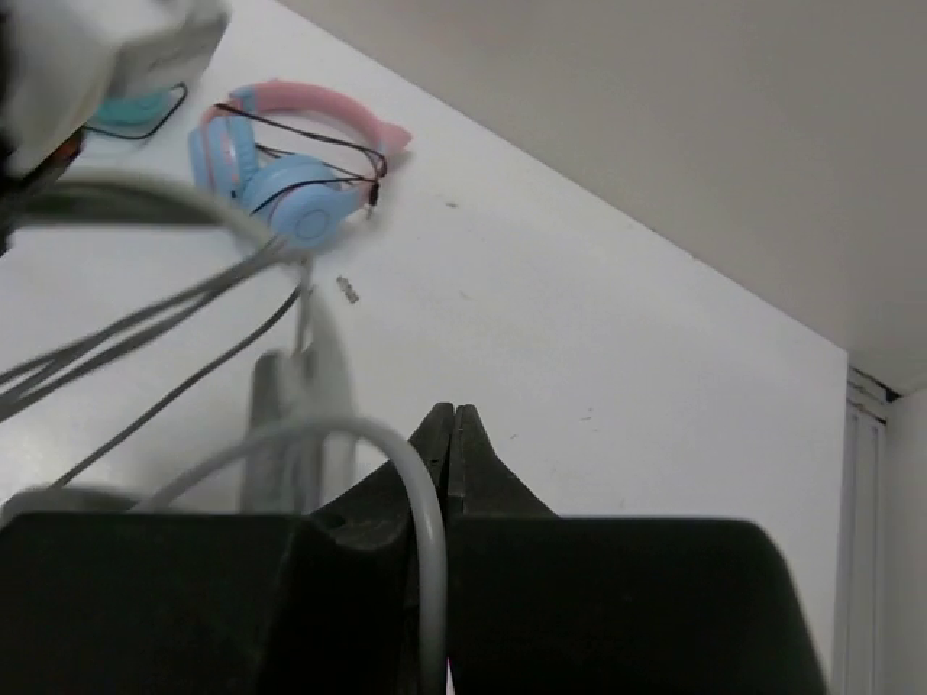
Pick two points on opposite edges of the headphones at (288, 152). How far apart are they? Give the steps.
Real span: about 18.1 cm
Endpoints: (212, 108), (375, 202)
Apparent span = sqrt((375 - 212)^2 + (202 - 108)^2) = 188 px
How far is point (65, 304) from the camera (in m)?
0.442
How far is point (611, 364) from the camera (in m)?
0.589
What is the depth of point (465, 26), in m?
0.621
